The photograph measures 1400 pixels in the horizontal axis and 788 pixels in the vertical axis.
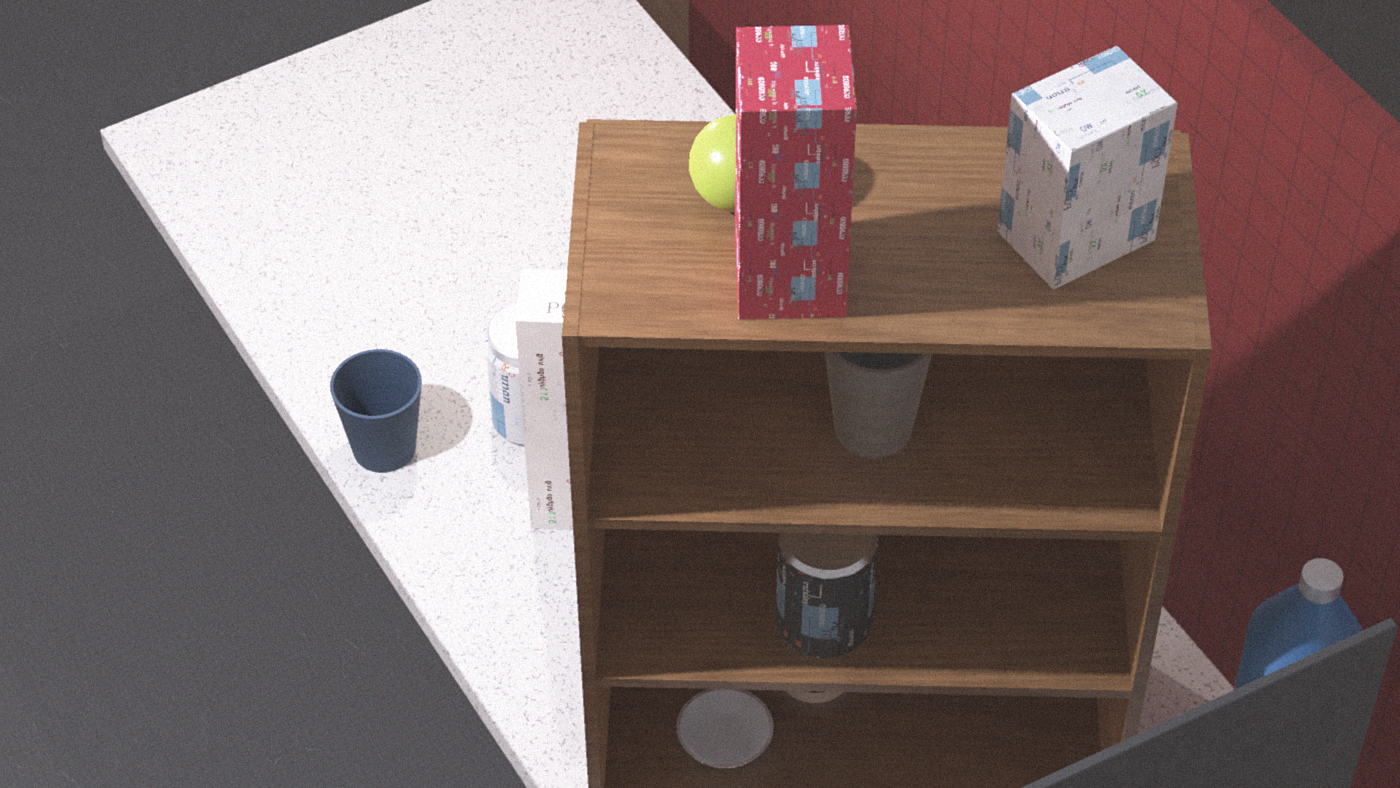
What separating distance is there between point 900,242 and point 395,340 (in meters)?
0.853

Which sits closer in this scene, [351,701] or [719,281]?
[719,281]

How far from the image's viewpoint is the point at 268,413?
3.536 metres

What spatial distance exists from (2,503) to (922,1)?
131.6 cm

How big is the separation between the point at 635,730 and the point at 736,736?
84 mm

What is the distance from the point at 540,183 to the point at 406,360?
0.336 meters

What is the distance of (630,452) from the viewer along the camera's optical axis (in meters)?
2.139

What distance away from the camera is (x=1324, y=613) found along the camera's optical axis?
2187 millimetres

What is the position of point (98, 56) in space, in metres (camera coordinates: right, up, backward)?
(-0.801, 0.450, -3.943)

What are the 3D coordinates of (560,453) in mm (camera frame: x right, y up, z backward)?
(-119, -51, -2521)

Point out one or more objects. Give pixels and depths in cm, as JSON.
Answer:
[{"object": "cup", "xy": [378, 407], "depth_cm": 266.2}, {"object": "bowl", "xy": [724, 727], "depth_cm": 244.8}]

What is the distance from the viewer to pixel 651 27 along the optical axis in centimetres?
302.4

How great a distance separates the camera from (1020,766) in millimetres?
2426

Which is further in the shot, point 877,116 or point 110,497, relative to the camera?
point 110,497

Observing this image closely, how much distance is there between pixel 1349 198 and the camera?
2.284 meters

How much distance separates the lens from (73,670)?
3.293 meters

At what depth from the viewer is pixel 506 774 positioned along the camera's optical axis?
320.2 cm

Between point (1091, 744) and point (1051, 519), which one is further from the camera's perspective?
point (1091, 744)
